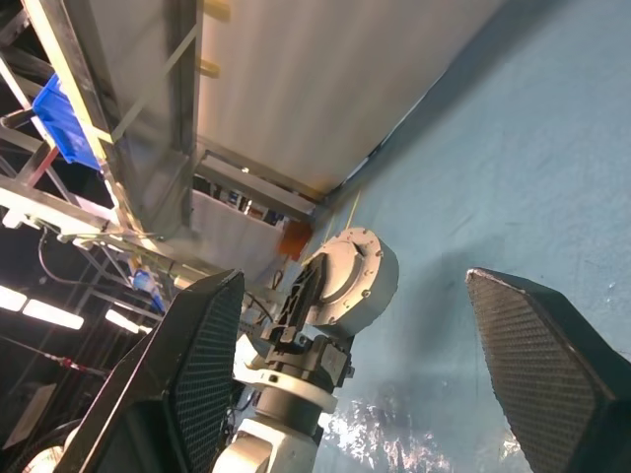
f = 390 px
Please estimate how far the surface at (x=297, y=317) lies from the surface at (x=502, y=353).
Answer:
roughly 19.9 cm
Is the surface at (x=240, y=283) farther from the camera than the disc at (x=360, y=277), or is it the other way around?
Answer:
the disc at (x=360, y=277)
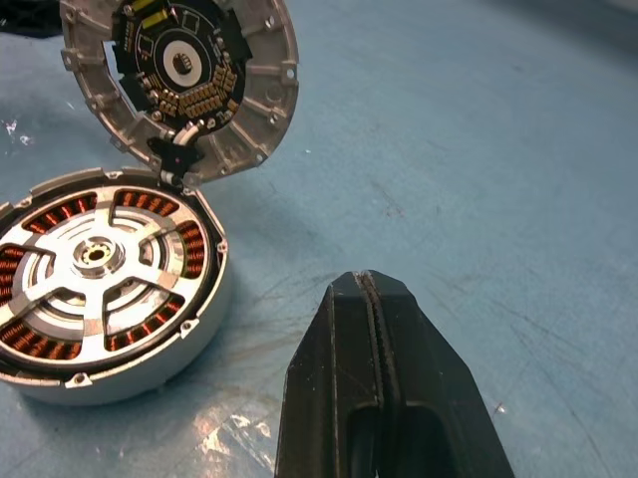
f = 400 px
Please estimate how far the round ribbed-rim lid at (x=180, y=85) lies from the squat round silver-grey motor housing at (x=188, y=344).
Answer:
roughly 9.9 cm
Is the round ribbed-rim lid at (x=180, y=85) farther from the camera than the surface at (x=313, y=297), or is it the other way around?
Answer:
the surface at (x=313, y=297)
